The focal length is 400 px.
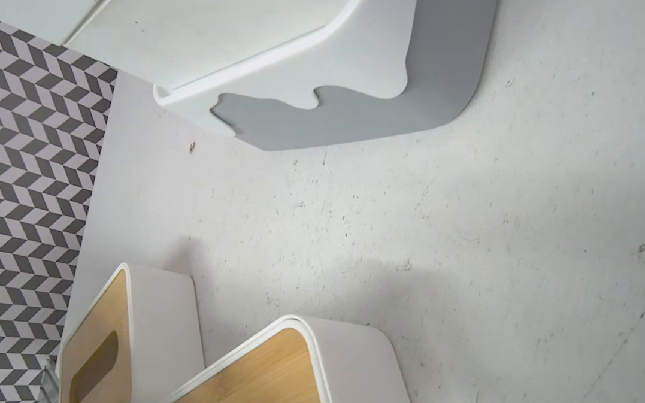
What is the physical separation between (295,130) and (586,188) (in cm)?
14.7

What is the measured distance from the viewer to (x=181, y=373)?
27.9 cm

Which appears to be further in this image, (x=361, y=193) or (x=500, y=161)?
(x=361, y=193)

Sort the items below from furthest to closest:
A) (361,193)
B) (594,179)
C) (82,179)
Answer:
(82,179), (361,193), (594,179)

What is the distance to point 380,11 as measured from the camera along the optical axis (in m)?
0.15

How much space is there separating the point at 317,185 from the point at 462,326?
121 millimetres

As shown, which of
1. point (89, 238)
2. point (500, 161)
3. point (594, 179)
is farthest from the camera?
point (89, 238)

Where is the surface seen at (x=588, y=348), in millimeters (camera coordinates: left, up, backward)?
(-96, -51, -151)

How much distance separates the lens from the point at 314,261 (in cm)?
24.6

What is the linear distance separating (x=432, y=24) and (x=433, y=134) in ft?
0.19

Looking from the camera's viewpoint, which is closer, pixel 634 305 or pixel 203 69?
pixel 634 305

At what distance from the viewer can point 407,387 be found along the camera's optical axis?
18.6 cm

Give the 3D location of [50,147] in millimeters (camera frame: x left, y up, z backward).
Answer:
(426, 78, -606)

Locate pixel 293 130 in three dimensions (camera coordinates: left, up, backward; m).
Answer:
(0.018, 0.038, -0.250)

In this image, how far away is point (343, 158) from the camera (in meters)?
0.26

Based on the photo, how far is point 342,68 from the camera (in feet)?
0.58

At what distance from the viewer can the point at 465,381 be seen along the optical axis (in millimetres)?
171

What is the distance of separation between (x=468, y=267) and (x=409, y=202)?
0.04 metres

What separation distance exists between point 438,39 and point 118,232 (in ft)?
1.42

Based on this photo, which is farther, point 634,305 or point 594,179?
point 594,179

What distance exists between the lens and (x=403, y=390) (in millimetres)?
186

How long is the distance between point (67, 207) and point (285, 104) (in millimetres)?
566

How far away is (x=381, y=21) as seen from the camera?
0.518ft
